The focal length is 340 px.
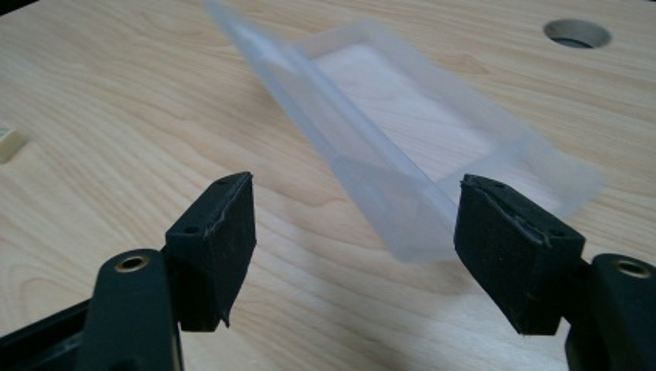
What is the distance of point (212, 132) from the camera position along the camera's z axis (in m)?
0.234

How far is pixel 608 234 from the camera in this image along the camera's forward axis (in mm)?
166

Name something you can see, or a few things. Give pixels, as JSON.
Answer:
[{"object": "clear plastic tray", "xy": [410, 139]}]

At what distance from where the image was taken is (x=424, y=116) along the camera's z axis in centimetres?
22.8

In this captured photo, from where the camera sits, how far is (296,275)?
16.3 cm

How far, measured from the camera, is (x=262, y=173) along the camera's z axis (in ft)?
0.679

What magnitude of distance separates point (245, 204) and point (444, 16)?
1.000 ft

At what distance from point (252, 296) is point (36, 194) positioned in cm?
16.3

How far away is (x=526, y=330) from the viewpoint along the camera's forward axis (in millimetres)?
74

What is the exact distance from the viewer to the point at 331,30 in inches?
11.77

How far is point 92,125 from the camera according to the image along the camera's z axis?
0.248 m

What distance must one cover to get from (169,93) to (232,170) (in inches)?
4.28

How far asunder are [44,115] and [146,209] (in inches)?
5.89

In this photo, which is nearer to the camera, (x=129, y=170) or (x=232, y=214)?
(x=232, y=214)

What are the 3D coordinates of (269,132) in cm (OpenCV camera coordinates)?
(-3.9, -3.6, 23.0)

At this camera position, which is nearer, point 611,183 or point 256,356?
point 256,356

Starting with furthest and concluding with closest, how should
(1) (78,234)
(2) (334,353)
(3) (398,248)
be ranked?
(1) (78,234), (3) (398,248), (2) (334,353)

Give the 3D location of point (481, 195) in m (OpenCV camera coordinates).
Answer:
(0.040, 0.003, 0.088)
